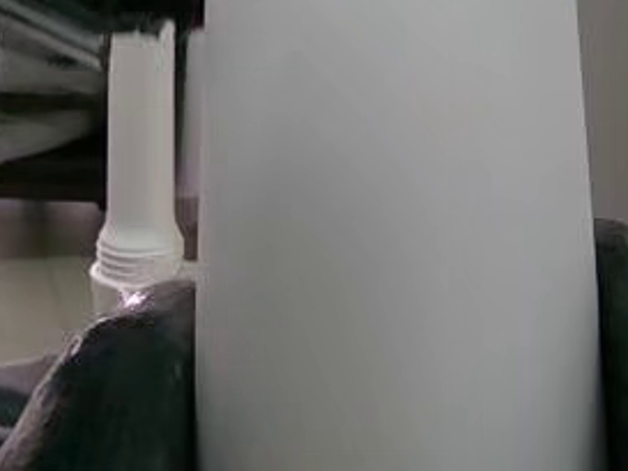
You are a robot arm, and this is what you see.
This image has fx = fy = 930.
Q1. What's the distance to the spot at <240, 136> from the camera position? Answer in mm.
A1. 75 mm

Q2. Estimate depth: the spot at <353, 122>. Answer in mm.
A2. 71 mm

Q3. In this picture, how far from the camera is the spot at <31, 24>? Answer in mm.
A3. 119 mm

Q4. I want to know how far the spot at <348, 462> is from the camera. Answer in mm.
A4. 68 mm

